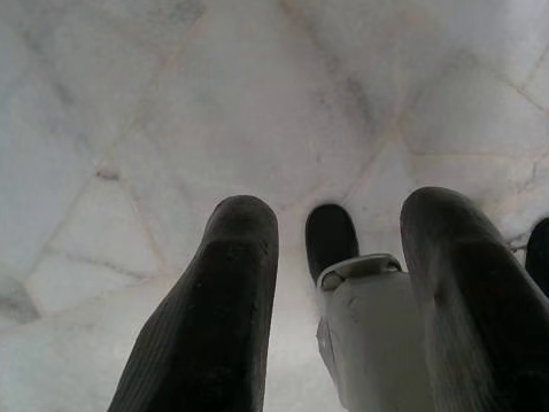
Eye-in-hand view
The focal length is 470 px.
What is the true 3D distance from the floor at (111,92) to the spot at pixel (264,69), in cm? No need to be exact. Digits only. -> 21
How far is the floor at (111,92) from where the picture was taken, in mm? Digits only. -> 665
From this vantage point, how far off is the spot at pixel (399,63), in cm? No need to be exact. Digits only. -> 64
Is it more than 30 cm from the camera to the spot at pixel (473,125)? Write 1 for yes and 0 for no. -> 1
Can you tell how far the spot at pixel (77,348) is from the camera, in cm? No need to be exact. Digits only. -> 71
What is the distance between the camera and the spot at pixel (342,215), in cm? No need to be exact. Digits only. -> 64
